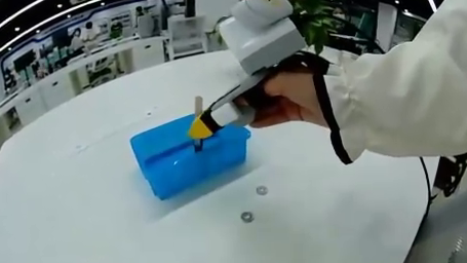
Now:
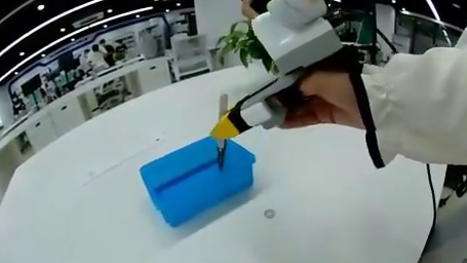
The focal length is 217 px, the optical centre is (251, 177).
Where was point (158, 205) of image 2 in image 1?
[147, 178]
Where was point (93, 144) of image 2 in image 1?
[83, 117]
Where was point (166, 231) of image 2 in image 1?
[156, 203]
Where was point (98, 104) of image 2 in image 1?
[89, 81]
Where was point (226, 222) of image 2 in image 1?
[217, 197]
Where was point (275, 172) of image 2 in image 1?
[268, 151]
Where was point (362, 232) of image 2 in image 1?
[355, 216]
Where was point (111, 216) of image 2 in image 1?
[97, 188]
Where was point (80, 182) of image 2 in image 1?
[68, 154]
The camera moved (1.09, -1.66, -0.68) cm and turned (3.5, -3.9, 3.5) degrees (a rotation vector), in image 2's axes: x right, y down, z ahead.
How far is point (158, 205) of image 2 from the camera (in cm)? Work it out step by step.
Same point in image 1: (147, 178)
Lens distortion: too large to triangulate
Estimated depth ≈ 27.3 cm
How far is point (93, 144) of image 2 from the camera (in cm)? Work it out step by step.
Same point in image 1: (83, 117)
Lens distortion: too large to triangulate
Estimated depth ≈ 56.6 cm
